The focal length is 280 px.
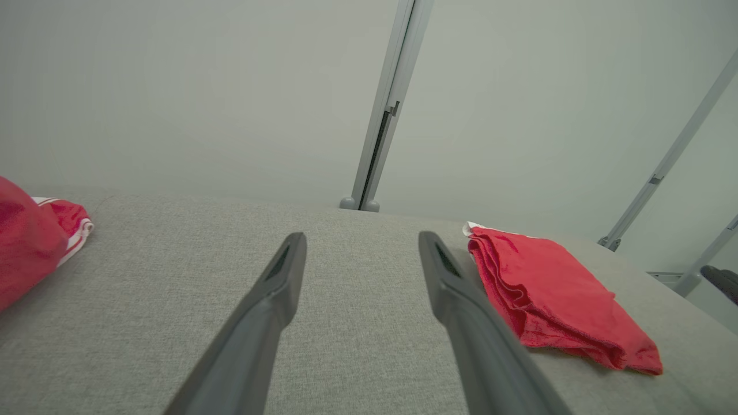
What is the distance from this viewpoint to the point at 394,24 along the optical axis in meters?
0.57

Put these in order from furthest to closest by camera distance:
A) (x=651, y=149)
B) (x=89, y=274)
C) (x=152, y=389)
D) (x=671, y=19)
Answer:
1. (x=651, y=149)
2. (x=671, y=19)
3. (x=89, y=274)
4. (x=152, y=389)

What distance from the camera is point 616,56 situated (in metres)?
0.70

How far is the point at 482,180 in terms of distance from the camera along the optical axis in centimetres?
81.9

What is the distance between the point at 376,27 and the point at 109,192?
54.1cm

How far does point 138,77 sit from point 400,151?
22.38 inches

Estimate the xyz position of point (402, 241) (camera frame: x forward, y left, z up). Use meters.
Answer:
(0.370, -0.044, -0.026)

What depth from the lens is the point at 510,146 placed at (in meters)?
0.78

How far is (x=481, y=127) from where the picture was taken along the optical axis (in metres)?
0.73

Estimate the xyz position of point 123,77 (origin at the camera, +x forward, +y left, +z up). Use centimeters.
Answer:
(51.3, 46.4, 27.2)

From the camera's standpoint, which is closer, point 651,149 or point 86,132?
point 86,132

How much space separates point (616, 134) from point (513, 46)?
0.47m

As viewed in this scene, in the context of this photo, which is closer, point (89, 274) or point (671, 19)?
point (89, 274)

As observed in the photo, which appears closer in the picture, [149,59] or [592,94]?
[149,59]

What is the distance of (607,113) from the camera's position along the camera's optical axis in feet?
2.56

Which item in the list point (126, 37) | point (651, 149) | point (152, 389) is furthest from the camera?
point (651, 149)

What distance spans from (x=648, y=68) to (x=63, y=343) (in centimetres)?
121.5

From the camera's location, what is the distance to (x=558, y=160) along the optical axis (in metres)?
0.83

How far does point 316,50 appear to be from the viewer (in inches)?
22.25

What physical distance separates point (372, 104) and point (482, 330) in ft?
2.14

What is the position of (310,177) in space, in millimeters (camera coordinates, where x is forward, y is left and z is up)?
(705, 145, 109)

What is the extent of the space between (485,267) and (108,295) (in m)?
0.32

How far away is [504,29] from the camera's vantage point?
620 millimetres
